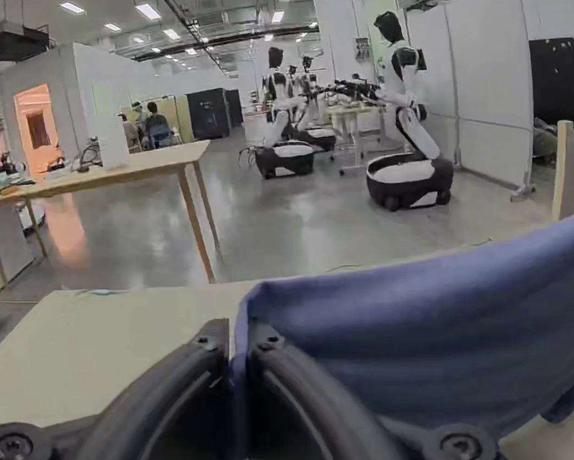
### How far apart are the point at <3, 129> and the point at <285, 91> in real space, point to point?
approx 6.79m

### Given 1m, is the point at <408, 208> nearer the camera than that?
no

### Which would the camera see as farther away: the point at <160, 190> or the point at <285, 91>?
That's the point at <160, 190>.

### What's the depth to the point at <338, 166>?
I'd say 3.91m.

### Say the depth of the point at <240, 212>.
Approximately 2.90m.

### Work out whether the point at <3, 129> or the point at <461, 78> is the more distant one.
The point at <3, 129>, by depth.

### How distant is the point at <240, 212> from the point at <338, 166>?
1.64m or so.

